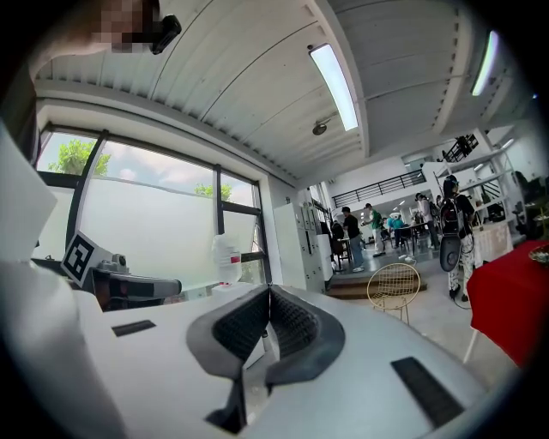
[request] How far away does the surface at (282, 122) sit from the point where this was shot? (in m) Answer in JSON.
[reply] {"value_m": 1.62}
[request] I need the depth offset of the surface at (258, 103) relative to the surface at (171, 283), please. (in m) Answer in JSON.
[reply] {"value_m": 1.14}
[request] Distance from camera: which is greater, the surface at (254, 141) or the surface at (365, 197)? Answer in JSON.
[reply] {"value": "surface at (365, 197)"}
